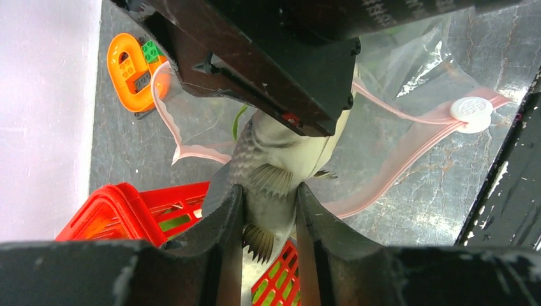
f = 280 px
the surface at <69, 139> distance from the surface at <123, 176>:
15 cm
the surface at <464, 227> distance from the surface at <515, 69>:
19 cm
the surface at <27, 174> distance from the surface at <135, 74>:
32 cm
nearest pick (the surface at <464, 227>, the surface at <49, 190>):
The surface at <464, 227>
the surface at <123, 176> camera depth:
59 cm
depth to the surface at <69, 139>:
60 cm
